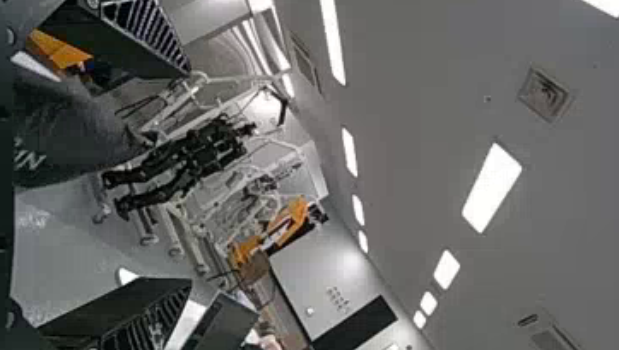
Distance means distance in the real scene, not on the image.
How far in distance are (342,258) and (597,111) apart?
24.358ft

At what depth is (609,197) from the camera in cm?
199.1

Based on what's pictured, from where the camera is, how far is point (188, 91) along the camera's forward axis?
11.781 ft

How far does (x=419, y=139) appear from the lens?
12.305 feet

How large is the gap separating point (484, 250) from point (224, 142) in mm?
2768

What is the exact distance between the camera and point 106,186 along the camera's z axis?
3.13m

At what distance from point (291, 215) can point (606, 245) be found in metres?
4.76

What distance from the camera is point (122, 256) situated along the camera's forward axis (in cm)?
283.5

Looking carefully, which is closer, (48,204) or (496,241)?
(48,204)

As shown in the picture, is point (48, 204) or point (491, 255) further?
point (491, 255)

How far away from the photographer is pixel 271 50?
6.30 m

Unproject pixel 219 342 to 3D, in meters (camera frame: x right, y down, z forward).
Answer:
(-0.269, 0.506, 1.126)

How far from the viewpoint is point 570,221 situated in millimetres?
2379

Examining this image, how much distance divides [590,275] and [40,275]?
3.37 metres

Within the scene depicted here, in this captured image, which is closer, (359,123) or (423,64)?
(423,64)

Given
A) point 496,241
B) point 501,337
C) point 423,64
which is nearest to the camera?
point 423,64

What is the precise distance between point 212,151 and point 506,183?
2377mm

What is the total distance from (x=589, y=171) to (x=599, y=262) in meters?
0.73

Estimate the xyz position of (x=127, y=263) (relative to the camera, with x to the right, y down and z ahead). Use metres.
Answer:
(-1.372, 0.673, 2.852)

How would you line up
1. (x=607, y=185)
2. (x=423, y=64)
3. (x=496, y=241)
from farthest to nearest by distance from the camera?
(x=496, y=241), (x=423, y=64), (x=607, y=185)

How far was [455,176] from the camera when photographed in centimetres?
347.6

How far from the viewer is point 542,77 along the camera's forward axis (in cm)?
199.1

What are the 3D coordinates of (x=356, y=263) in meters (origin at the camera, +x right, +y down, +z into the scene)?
(1.126, 2.115, 8.781)
